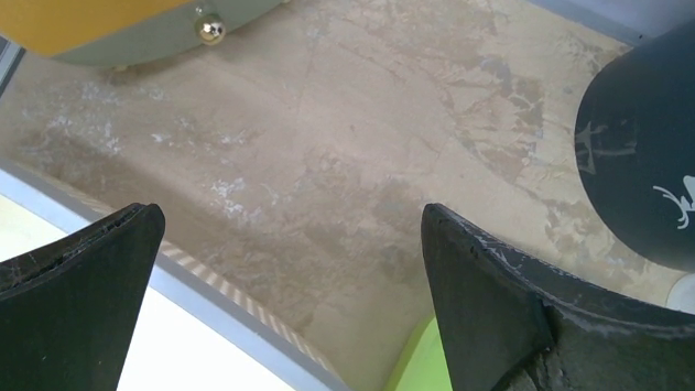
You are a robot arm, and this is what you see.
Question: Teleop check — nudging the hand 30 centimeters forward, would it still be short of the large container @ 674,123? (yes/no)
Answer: no

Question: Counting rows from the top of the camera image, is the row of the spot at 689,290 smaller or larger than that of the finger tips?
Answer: Larger.

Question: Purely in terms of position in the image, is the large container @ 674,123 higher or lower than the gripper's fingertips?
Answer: Higher.

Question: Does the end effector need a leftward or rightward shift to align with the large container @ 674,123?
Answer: Right.

